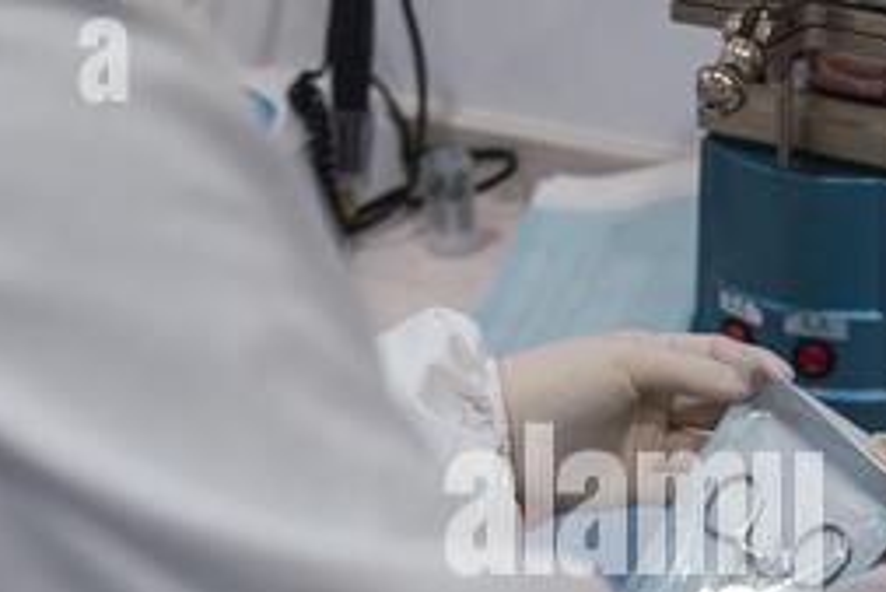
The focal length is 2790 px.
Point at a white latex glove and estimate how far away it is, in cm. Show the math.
Location: (625, 408)
Edges: (513, 439), (782, 362)
Span in the image = sqrt((782 - 513)^2 + (439 - 362)^2) = 280 px
True span ≈ 14.4 cm
Distance from the camera = focal length * true span / span in the image = 2790 * 14.4 / 280 = 143.5 cm
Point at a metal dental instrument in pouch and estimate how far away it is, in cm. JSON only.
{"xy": [765, 534], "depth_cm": 135.0}
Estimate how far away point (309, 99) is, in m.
1.940
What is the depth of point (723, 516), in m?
1.353
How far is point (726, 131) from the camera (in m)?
1.631
